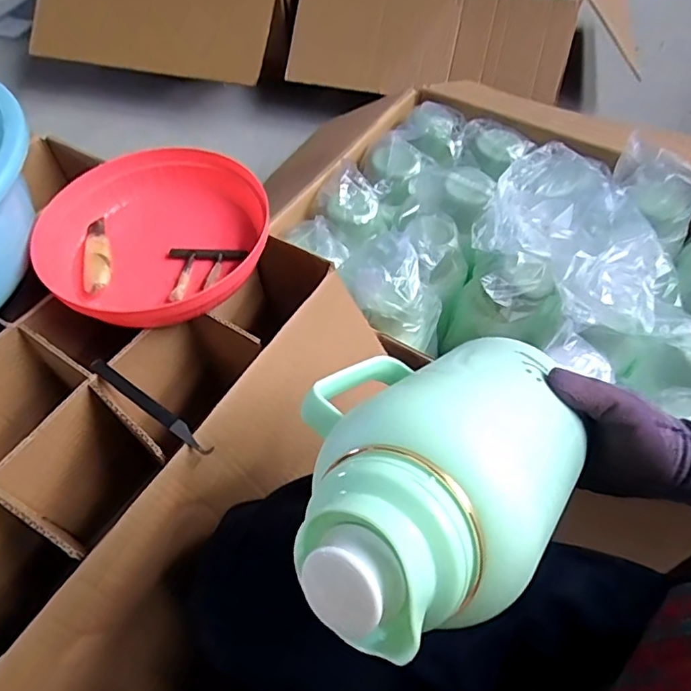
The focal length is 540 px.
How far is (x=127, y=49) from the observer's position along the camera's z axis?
1.415 meters

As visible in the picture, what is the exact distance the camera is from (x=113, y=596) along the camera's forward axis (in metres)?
0.396

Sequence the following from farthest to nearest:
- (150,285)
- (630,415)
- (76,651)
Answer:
(150,285), (76,651), (630,415)

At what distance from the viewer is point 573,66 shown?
1859 mm

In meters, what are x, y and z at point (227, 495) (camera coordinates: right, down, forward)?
(-0.101, 0.129, 0.460)

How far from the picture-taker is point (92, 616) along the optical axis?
387 millimetres

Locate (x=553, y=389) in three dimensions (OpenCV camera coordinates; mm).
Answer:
(130, 28, 335)

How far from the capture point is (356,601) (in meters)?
0.215

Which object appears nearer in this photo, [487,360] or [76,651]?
[487,360]

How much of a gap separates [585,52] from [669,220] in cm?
128.6

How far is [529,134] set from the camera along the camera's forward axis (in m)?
0.957

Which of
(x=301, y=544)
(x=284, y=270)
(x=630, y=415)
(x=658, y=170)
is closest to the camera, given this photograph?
(x=301, y=544)

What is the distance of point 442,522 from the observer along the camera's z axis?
226 millimetres

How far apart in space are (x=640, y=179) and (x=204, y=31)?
1106 millimetres

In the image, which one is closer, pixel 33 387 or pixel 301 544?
pixel 301 544

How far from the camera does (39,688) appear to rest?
1.195 ft

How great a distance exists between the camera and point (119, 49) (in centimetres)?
142.0

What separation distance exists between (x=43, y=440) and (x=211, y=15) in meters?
1.270

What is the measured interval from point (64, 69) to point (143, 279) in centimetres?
128.4

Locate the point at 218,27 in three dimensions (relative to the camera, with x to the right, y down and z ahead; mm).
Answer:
(-319, -799, 1354)

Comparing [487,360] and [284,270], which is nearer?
[487,360]

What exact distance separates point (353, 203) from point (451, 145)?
0.788ft

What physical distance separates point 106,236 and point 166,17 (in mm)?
1074
